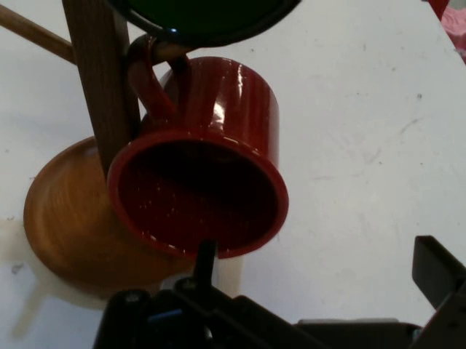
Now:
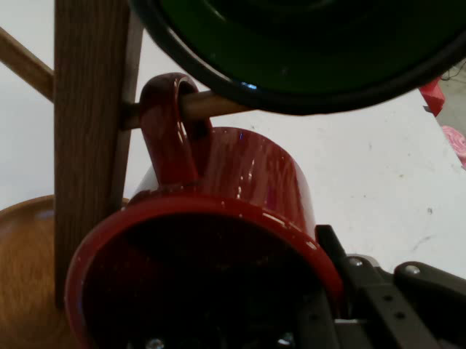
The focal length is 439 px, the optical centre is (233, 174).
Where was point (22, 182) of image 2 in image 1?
[69, 131]
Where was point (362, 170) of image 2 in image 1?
[356, 71]
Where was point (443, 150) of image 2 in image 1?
[437, 38]
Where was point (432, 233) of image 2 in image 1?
[420, 116]
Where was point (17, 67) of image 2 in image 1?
[47, 45]
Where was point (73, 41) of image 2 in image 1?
[78, 22]
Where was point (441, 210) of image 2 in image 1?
[431, 94]
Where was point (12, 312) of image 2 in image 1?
[84, 221]
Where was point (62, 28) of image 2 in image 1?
[69, 15]
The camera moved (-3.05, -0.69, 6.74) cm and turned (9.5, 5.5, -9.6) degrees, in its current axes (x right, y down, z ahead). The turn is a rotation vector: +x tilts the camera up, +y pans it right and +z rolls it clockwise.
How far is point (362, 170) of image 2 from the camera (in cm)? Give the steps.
In image 1: (356, 71)
Lens distortion: small
Without the rotation = (356, 71) rotated by (-9.5, -5.5, 9.6) degrees = (318, 164)
Shift in x = 318 - 362 = -44 px
Pixels from centre = 318 - 233 = 85 px
Depth = (focal length × move right - pixels from centre × move ahead) / shift = (439 × (-3.05) - 85 × 6.74) / (-44) = (-1338.95 - 572.9) / (-44) = -1911.85 / (-44) = 43.5 cm
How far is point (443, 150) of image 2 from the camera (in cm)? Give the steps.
In image 1: (437, 38)
Lens distortion: small
Without the rotation = (437, 38) rotated by (-9.5, -5.5, 9.6) degrees = (395, 148)
Shift in x = 395 - 443 = -48 px
Pixels from centre = 395 - 233 = 162 px
Depth = (focal length × move right - pixels from centre × move ahead) / shift = (439 × (-3.05) - 162 × 6.74) / (-48) = (-1338.95 - 1091.88) / (-48) = -2430.83 / (-48) = 50.6 cm
